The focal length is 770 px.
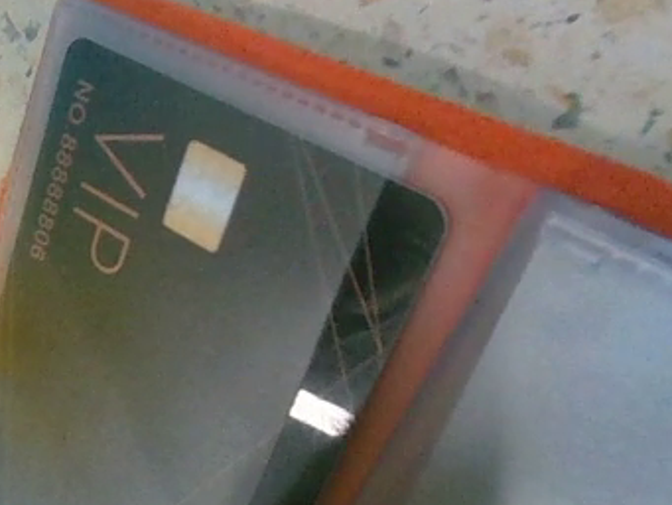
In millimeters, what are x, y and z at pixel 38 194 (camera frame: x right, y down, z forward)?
(-39, -8, 99)

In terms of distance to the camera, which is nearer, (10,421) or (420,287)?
(420,287)

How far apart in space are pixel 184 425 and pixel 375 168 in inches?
1.50

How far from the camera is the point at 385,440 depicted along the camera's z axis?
8.1 cm

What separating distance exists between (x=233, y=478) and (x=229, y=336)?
17mm

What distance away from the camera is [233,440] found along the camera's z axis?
0.288 feet

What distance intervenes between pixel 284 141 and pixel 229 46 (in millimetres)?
15

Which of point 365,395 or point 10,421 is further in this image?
point 10,421

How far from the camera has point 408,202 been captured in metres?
0.078

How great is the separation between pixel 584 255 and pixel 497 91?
0.022 m

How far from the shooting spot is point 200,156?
88 mm

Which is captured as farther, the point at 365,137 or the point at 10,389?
the point at 10,389

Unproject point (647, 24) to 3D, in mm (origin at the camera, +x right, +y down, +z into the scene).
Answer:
(29, -21, 80)

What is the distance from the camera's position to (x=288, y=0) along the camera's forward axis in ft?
0.311

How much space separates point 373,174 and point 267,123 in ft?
0.044

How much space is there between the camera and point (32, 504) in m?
0.102

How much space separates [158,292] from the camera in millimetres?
91

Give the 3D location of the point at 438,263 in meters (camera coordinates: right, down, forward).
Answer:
(0.010, 0.001, 0.078)

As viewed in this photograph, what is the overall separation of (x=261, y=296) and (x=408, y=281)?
1.7cm

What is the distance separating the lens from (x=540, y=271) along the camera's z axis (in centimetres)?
7.4

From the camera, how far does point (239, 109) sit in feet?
0.281
